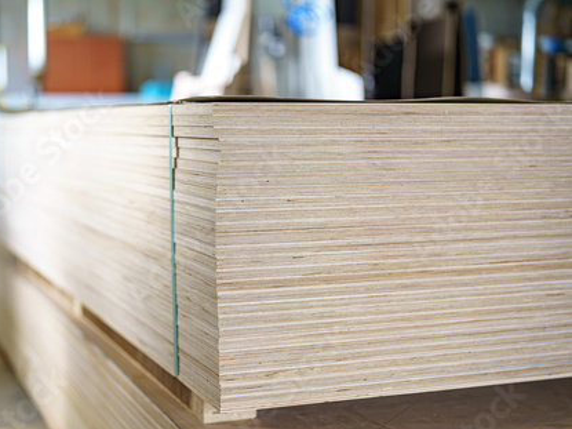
Question: depth of the blue plastic strap
(Unit: m) Roughly is fine. Digits only.
Answer: 2.1

